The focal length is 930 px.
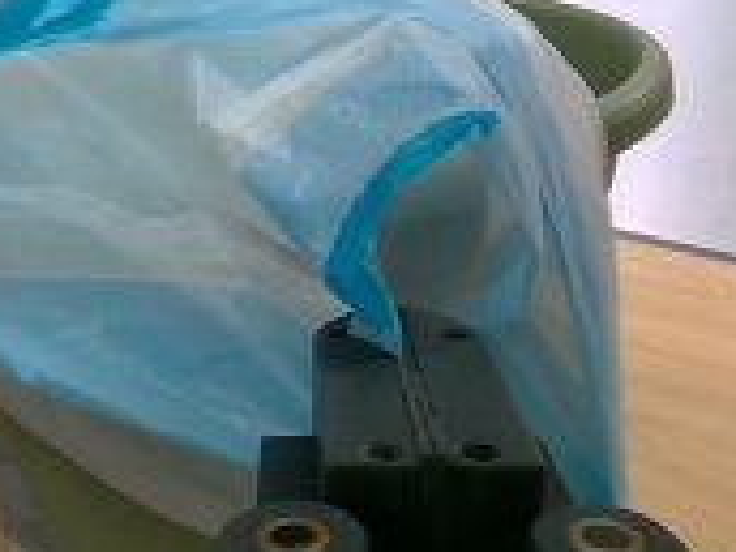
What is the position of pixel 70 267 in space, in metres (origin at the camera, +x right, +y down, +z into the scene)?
(-0.043, -0.001, 0.132)

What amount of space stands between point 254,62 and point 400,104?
0.083 ft

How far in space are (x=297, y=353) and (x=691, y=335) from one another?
0.419 metres

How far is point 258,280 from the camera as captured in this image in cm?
13.1

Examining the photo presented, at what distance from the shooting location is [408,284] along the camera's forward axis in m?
0.134

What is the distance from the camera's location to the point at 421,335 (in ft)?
0.368

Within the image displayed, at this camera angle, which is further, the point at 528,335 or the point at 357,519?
the point at 528,335

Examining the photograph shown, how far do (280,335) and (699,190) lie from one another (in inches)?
75.75

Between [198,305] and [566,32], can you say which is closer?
[198,305]

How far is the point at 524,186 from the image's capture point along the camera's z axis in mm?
128

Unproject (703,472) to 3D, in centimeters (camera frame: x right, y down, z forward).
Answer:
(14.2, 8.4, 40.0)

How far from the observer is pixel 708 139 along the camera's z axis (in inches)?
73.86

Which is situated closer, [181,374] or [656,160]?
[181,374]

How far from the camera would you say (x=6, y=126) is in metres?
0.135

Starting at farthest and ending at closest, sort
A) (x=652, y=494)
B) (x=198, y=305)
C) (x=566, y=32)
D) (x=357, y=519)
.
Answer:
(x=652, y=494)
(x=566, y=32)
(x=198, y=305)
(x=357, y=519)

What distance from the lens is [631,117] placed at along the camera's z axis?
0.648 feet

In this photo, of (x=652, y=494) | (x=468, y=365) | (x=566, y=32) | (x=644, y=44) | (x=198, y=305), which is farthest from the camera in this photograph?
(x=652, y=494)

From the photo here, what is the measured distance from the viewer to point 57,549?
8.39 inches

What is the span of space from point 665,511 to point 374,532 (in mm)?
329

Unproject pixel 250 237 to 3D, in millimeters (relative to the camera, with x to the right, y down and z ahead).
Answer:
(-17, -5, 131)

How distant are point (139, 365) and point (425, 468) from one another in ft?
0.214

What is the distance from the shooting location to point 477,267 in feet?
0.443
